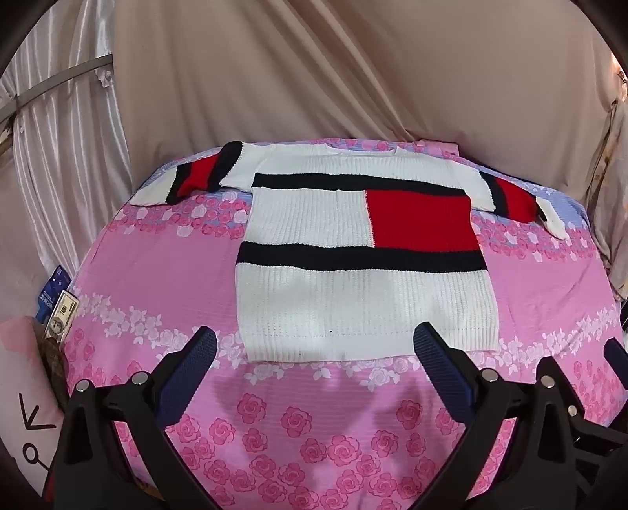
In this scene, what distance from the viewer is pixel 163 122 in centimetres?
50.3

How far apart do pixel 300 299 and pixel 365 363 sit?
0.402 ft

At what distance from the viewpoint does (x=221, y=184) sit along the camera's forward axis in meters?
0.474

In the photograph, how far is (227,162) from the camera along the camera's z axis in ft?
1.634

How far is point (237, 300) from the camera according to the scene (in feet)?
1.061

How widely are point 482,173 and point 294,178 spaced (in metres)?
0.503

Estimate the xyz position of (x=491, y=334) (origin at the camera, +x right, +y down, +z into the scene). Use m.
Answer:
(0.262, 0.117, 0.274)

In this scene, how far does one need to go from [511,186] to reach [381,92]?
431 millimetres

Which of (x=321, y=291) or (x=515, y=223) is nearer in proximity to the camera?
(x=321, y=291)

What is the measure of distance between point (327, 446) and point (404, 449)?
90 millimetres

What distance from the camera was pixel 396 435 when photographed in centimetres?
21.2

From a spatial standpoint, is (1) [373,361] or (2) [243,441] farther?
(1) [373,361]

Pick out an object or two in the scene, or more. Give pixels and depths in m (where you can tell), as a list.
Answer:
- pink rose bedsheet (298, 431): 0.221 m
- pink pillow (23, 377)
- small knit sweater (353, 243): 0.390 m

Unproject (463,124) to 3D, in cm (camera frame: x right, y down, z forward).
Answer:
(40.4, -35.6, 49.0)

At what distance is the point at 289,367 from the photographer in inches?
10.74

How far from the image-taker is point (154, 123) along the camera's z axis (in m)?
0.484

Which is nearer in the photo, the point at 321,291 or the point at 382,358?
the point at 382,358

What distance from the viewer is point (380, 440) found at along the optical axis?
209 millimetres
